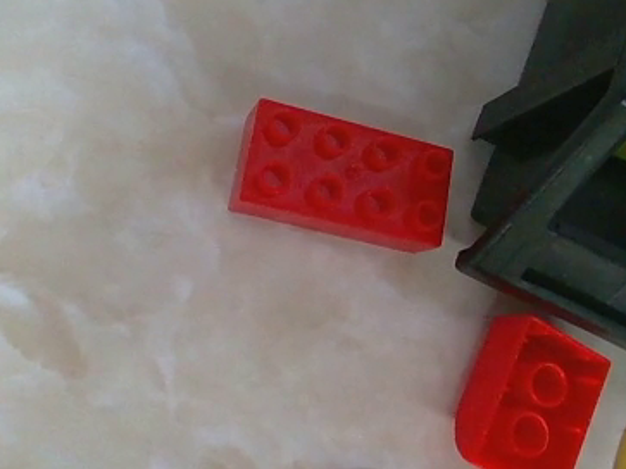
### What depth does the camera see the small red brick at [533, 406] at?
I'd say 8 inches.

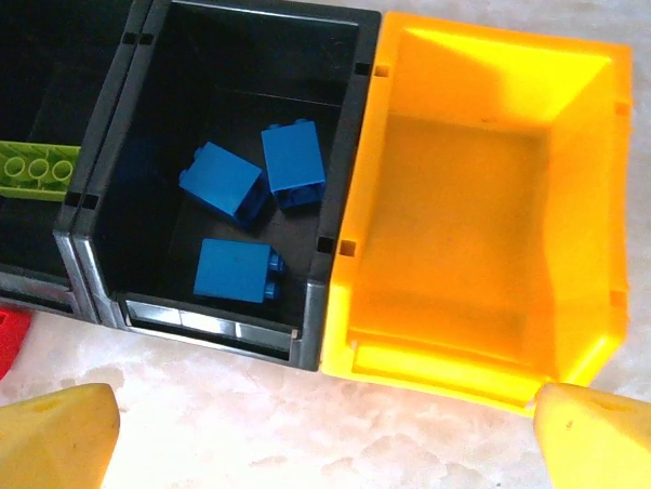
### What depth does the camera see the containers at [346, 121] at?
I'd say 8 inches.

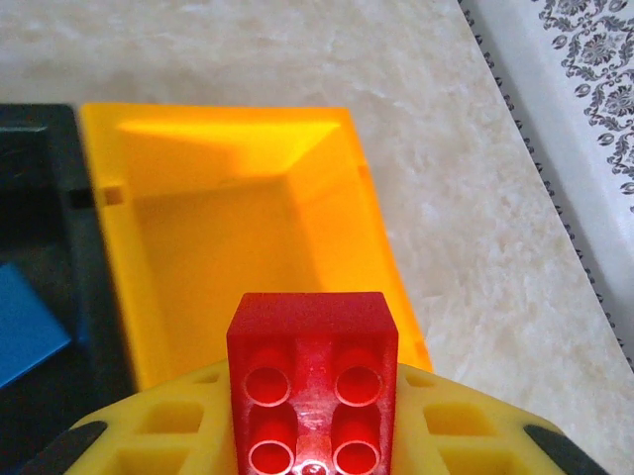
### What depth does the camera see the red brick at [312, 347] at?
I'd say 3 inches.

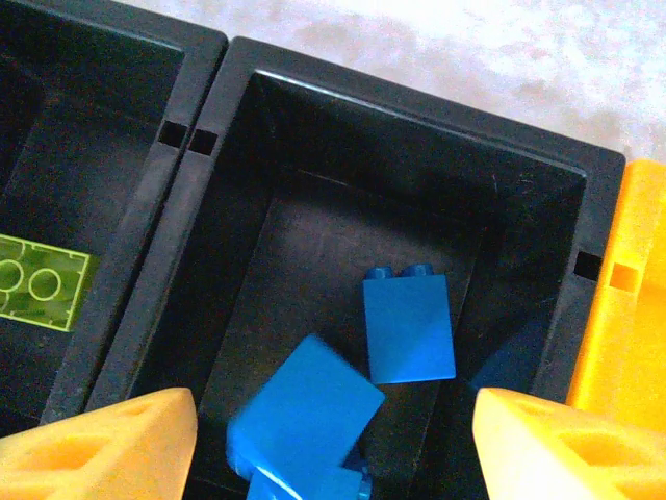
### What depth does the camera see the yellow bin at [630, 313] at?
I'd say 4 inches.

